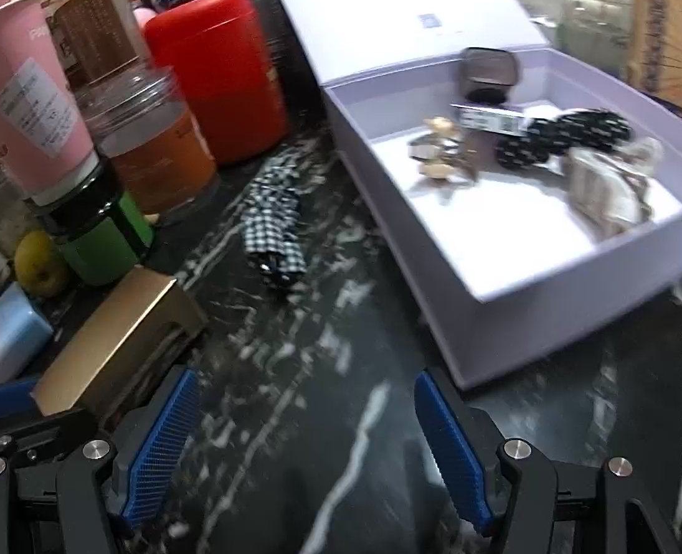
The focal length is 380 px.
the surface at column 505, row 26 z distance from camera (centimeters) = 27.4
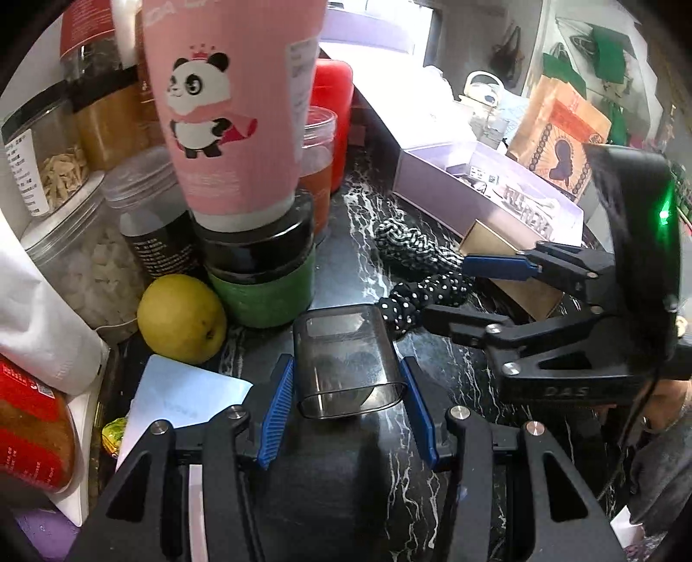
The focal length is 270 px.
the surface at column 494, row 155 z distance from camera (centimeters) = 35.6
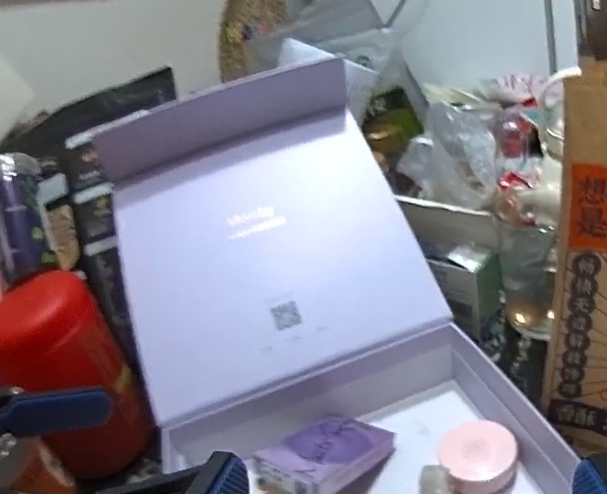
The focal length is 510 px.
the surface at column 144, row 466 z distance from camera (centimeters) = 38.3
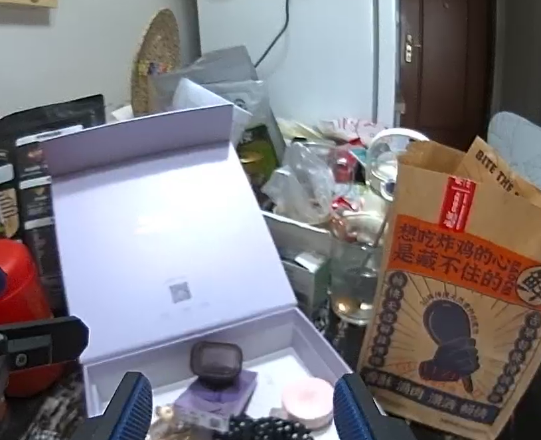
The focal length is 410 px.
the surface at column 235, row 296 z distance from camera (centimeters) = 40.2
